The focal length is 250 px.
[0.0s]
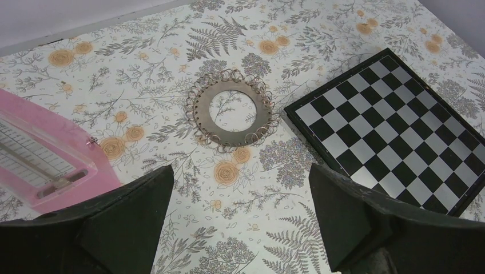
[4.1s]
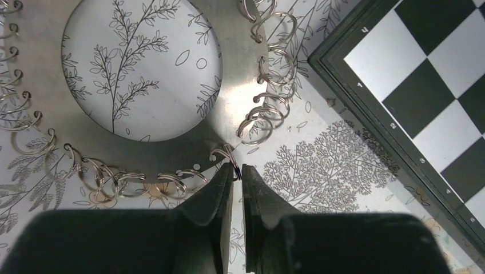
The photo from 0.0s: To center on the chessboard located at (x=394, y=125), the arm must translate right.
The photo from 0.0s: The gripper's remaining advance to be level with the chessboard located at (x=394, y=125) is 23 cm.
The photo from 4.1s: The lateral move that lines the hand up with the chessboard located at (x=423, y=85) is 11 cm to the right.
